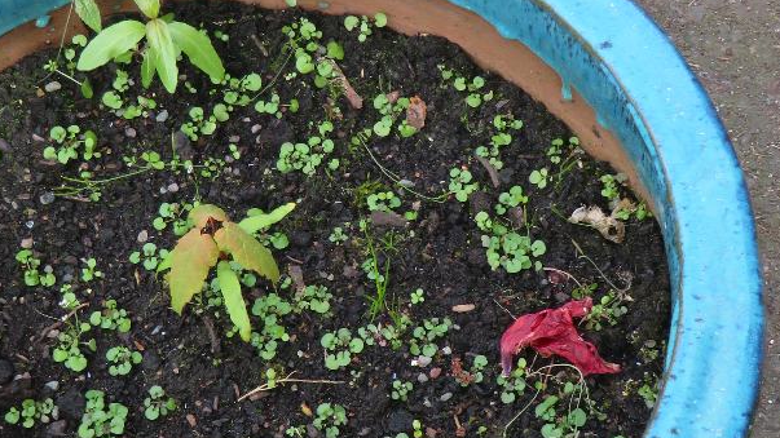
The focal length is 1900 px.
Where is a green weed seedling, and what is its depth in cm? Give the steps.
Pixel: (151, 41)
Edges: (101, 30), (219, 58)
Size in the image = √((219 - 101)² + (58 - 30)²) = 121 px
Real size ≈ 6.3 cm
Distance from the camera = focal length · real size / size in the image = 1900 · 6.3 / 121 = 98.9 cm
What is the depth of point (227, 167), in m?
1.039
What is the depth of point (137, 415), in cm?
96.3
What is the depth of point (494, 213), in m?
1.008
